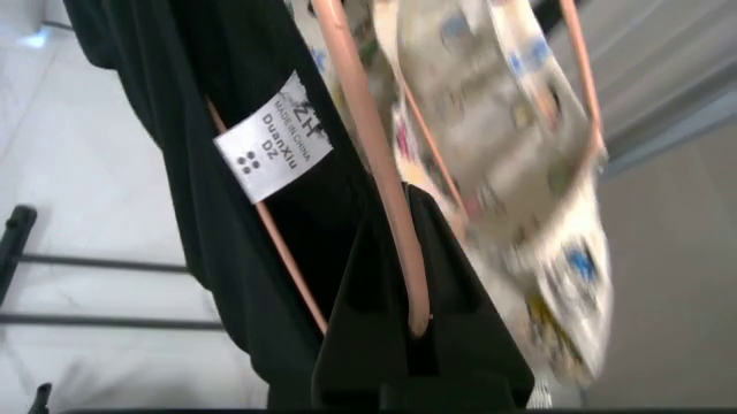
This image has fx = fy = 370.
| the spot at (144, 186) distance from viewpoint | 108 centimeters. |
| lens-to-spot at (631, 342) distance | 112 centimeters. |
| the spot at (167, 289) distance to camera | 100 centimeters. |
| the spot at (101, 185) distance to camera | 105 centimeters. |
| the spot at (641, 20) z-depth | 110 centimeters. |
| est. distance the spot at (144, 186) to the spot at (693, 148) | 158 centimeters. |
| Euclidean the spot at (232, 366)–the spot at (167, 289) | 27 centimeters. |
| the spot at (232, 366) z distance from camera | 98 centimeters. |
